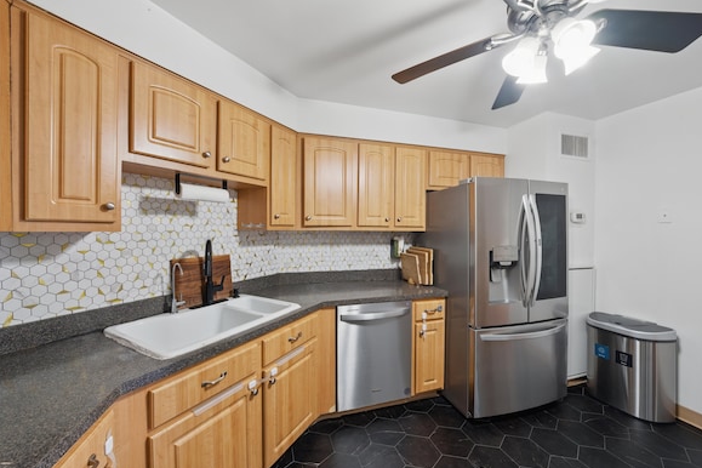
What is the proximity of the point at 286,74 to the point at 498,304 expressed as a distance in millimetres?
2176

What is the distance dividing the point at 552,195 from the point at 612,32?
1.34 m

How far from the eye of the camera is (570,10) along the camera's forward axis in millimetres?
1048

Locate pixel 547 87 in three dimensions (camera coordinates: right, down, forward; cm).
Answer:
(141, -105, 211)

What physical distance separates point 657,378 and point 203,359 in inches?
116

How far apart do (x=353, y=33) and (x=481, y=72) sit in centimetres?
90

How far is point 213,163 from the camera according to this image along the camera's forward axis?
1.57 metres

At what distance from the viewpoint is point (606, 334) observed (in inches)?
90.2

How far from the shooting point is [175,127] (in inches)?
54.0

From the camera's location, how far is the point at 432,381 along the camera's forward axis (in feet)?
7.30

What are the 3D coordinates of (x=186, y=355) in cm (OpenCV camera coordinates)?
(-62, 46, 105)

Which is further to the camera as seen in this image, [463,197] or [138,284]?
[463,197]

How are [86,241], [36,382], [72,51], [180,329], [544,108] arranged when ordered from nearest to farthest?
[36,382] < [72,51] < [86,241] < [180,329] < [544,108]

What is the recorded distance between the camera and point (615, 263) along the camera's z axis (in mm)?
2529

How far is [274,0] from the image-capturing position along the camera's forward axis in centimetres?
133

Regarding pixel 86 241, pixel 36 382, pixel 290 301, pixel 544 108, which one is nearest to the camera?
pixel 36 382

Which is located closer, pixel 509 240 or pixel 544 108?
pixel 509 240

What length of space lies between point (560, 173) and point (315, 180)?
2.16 metres

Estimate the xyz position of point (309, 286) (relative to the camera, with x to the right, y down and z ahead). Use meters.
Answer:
(-0.35, 0.45, 2.38)

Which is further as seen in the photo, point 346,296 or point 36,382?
point 346,296

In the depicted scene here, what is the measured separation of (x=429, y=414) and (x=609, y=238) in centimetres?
220

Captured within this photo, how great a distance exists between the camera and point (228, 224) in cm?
204

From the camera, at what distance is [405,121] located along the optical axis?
256cm
